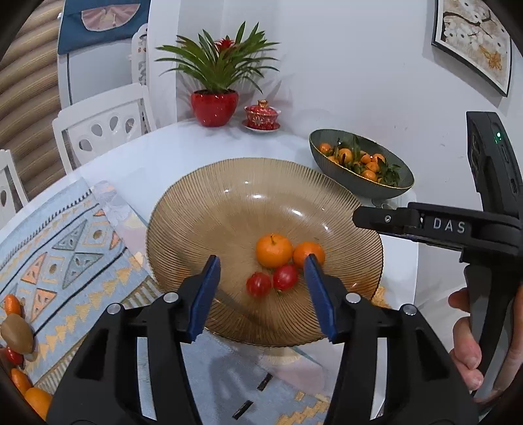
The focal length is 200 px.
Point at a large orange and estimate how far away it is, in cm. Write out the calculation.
Location: (273, 248)
Endpoints: (256, 257), (291, 243)
Size in pixels = sqrt((291 - 256)^2 + (257 - 243)^2) = 38 px
True size: about 4.4 cm
Depth = focal length * true size / size in pixels = 200 * 4.4 / 38 = 23.2 cm
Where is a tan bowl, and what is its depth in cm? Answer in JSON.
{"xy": [224, 205], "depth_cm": 29.4}
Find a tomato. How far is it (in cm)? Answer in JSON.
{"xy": [286, 275], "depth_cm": 21.9}
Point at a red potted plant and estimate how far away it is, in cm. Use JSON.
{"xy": [218, 64], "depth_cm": 44.7}
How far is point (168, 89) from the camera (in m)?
0.56
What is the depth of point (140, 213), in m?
0.29
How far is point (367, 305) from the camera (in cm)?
6.6
